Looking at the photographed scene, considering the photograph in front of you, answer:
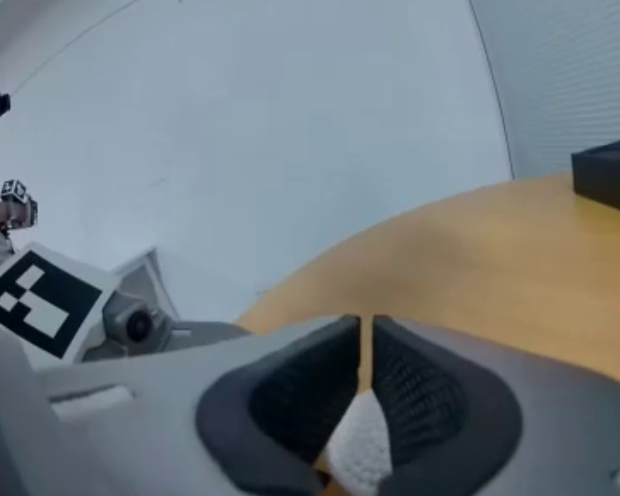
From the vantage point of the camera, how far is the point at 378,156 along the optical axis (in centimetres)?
112.6

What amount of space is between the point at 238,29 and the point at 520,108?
136.5 centimetres

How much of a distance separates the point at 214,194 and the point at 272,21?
0.91 m

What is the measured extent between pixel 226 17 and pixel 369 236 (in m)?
1.32

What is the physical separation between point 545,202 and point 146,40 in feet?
6.10

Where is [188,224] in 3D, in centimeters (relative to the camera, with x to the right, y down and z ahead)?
(-64.9, -10.3, 137.0)

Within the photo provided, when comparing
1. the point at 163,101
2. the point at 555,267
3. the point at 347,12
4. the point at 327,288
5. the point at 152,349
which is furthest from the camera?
the point at 163,101

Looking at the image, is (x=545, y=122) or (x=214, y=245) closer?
(x=545, y=122)

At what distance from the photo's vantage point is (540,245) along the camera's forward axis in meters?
0.26

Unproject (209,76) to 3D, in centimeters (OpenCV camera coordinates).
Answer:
(-54.2, -81.1, 109.2)

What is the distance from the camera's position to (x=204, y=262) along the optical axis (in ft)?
4.72

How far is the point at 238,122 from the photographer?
115.4cm

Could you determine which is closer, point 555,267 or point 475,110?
point 555,267

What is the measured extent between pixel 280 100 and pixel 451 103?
0.84 metres

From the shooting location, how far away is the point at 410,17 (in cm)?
85.8

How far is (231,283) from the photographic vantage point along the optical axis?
1.46 m

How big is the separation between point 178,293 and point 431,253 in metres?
1.53

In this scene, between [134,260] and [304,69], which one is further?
[134,260]

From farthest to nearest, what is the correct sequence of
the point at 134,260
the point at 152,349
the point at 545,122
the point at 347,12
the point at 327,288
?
the point at 134,260, the point at 347,12, the point at 545,122, the point at 327,288, the point at 152,349

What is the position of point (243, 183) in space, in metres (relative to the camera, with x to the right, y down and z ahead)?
(-0.335, -0.304, 1.256)

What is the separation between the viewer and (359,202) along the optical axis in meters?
1.22

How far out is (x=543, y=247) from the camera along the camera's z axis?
0.846 feet

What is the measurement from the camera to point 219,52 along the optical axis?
1044mm
